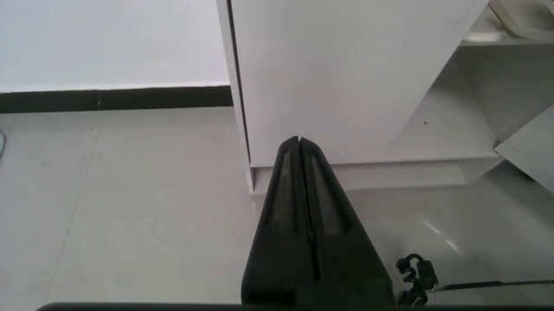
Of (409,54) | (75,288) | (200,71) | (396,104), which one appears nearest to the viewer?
(409,54)

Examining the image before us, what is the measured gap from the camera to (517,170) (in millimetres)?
664

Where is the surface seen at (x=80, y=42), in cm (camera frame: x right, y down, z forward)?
(-38.3, -23.0, 56.5)

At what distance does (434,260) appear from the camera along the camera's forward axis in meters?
0.56

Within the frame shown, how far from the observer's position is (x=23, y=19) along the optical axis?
1.715 feet

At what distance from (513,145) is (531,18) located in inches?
8.21

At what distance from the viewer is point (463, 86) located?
1.898 ft

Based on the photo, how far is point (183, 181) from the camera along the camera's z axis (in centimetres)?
62.5

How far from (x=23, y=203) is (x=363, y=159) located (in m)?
0.69

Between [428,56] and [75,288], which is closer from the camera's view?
[428,56]

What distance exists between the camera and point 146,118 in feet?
2.31

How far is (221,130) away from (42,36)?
0.39m

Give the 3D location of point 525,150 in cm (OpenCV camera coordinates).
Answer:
(41.3, -1.3, 46.6)

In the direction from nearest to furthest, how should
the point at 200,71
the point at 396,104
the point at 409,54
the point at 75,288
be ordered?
1. the point at 409,54
2. the point at 396,104
3. the point at 75,288
4. the point at 200,71

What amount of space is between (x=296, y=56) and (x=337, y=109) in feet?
0.35

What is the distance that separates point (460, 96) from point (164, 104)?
65.8 cm

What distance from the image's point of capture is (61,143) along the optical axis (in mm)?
664

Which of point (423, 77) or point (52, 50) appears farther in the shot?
point (52, 50)

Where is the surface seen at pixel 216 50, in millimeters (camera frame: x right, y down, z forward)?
(-120, -225, 594)

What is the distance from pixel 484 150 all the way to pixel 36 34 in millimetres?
864

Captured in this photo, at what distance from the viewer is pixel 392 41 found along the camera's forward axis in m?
0.29

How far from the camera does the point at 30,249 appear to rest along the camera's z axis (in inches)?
21.59

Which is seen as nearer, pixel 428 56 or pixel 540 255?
pixel 428 56
